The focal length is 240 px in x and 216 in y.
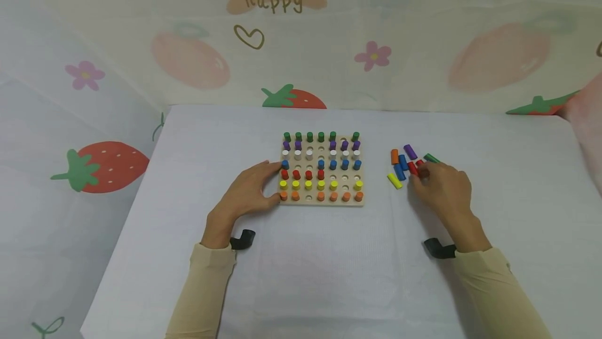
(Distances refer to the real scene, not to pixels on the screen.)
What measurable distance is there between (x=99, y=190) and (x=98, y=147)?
0.137 metres

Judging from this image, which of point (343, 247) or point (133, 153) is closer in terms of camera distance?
point (343, 247)

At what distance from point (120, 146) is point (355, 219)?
624 mm

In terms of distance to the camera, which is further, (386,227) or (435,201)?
(386,227)

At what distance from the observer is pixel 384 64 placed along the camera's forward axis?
489mm

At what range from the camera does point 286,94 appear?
1.959ft

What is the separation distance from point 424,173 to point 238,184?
0.390m

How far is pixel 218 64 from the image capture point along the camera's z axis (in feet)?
1.699

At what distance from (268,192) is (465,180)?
393mm

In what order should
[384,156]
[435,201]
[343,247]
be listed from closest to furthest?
1. [435,201]
2. [343,247]
3. [384,156]

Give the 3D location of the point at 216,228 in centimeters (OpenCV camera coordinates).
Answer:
(-15.4, 11.6, 42.7)

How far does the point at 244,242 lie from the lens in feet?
1.566

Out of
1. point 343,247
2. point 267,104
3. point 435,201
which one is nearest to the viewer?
point 435,201

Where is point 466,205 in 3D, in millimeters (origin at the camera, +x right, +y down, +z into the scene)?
(287, 70, 426)

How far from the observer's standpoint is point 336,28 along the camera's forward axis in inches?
16.97

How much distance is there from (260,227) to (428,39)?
50.9 centimetres

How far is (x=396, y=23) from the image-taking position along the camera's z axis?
0.409 m

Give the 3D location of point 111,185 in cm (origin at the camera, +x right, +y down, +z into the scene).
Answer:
(-52.5, 5.0, 65.9)

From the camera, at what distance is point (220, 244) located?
0.428 meters

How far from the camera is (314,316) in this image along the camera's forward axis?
17.32 inches

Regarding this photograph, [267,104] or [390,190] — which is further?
[267,104]

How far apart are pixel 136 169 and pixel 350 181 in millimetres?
614

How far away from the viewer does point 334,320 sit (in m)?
0.435
